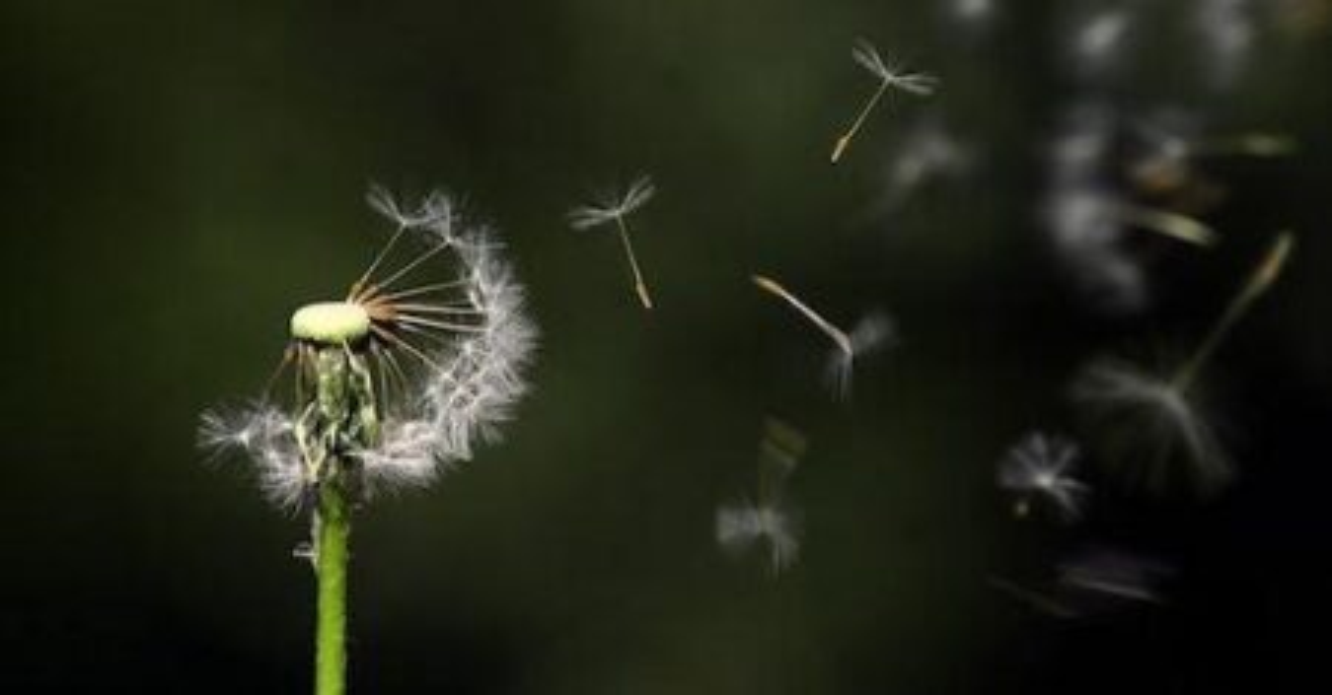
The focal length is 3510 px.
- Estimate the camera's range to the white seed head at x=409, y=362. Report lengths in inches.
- About 16.4 inches.
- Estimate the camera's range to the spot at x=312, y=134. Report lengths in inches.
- About 18.7 inches.
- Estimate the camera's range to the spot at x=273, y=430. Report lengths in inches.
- About 15.6 inches.
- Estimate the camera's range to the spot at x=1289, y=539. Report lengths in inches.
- About 19.7 inches.
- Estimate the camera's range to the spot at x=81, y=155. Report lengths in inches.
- About 18.6 inches.
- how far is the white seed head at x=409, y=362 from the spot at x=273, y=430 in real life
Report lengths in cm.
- About 2.7 centimetres.
